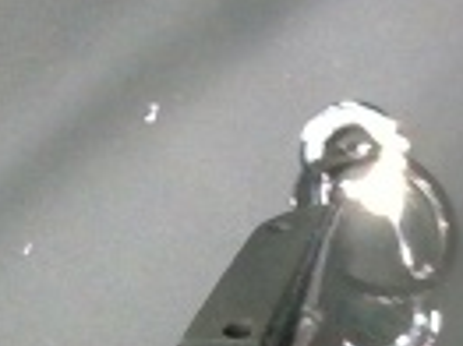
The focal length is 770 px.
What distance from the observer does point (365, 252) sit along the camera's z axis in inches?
5.44

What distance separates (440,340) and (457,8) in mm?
63

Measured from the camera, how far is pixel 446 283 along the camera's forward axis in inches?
5.44

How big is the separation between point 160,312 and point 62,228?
0.023 m

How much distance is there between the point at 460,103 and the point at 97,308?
77mm

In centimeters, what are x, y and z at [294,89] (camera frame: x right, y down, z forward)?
(1.2, -1.5, 14.4)

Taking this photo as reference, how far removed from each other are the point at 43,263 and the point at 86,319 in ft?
0.042

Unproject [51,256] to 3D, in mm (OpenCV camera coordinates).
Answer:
(-31, 15, 150)

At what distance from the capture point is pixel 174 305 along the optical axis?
5.76 inches

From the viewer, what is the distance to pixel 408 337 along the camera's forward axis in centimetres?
13.9

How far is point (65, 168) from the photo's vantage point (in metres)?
0.150

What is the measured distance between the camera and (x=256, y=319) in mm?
76

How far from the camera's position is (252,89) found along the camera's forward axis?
14.5 cm

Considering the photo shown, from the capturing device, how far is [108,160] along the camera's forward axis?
14.9 centimetres

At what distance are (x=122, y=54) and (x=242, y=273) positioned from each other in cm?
7.4

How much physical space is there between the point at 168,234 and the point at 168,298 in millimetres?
12

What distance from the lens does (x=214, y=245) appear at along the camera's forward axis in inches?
5.73

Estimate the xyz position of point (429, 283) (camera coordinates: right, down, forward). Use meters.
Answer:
(0.036, 0.021, 0.139)
